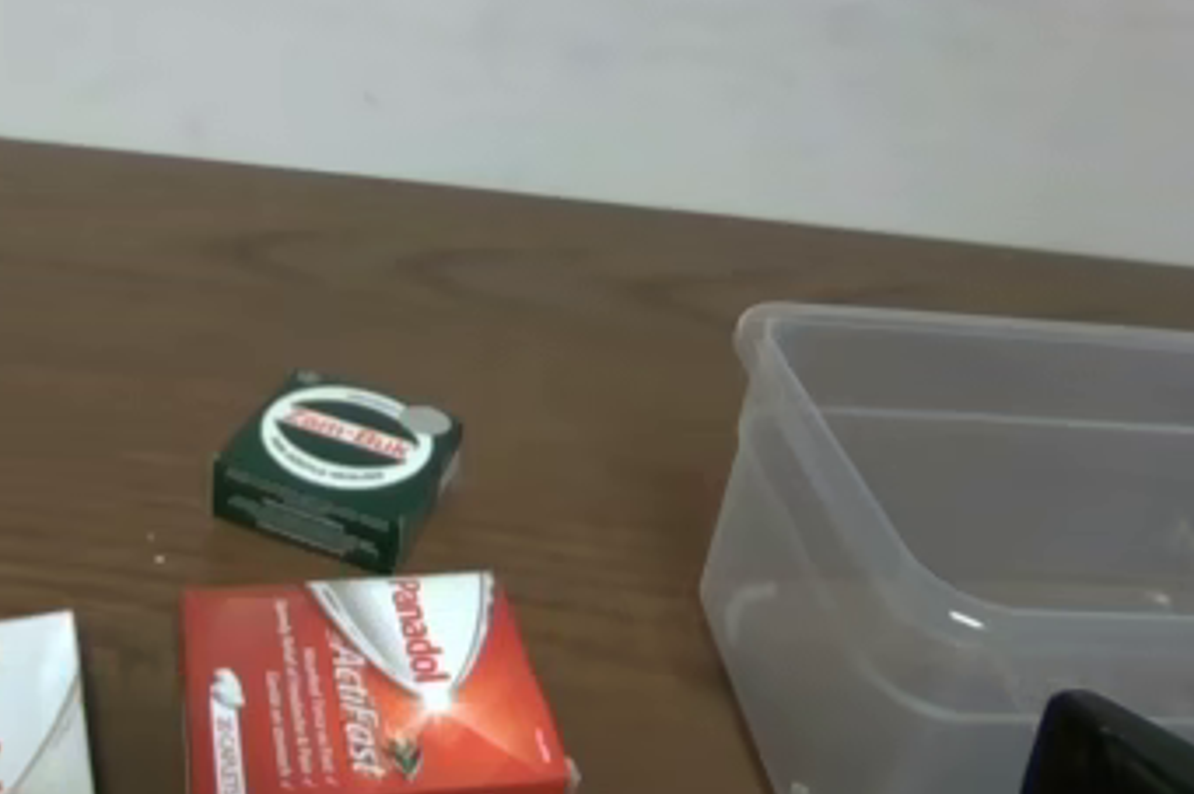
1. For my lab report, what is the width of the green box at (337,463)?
2.7 in
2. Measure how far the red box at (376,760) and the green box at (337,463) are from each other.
4.6 in
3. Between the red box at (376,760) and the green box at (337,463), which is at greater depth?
The green box
